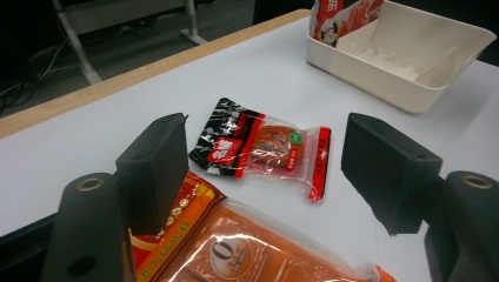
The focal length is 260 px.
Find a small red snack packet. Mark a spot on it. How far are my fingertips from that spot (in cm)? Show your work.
Where the fingertips would meet: pixel (260, 130), depth ≈ 10.8 cm
Small red snack packet: pixel (248, 142), depth ≈ 30.7 cm
Forward = object depth - fingertip depth = 30.7 - 10.8 = 19.9 cm
Right of the fingertips ≈ -0.5 cm
Down from the fingertips ≈ 0.7 cm
Straight-line distance = sqrt(forward^2 + right^2 + down^2) = sqrt(19.9^2 + (-0.5)^2 + 0.7^2) = 19.9 cm
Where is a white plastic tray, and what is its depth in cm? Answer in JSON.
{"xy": [403, 56], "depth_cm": 45.3}
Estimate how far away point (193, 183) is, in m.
0.28
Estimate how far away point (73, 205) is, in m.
0.06
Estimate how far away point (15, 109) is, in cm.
134.3
